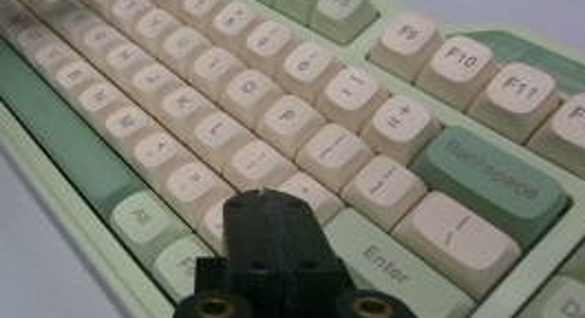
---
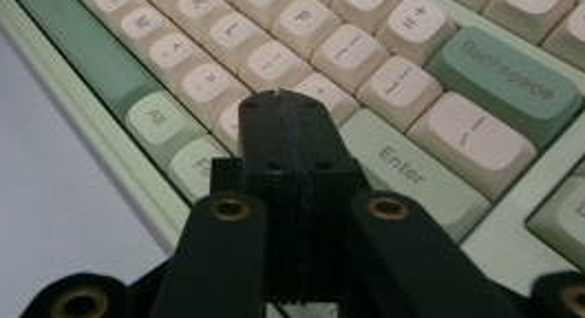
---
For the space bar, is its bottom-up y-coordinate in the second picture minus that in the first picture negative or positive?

positive

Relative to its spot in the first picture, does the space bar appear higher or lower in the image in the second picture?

higher

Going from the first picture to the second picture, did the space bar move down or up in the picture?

up

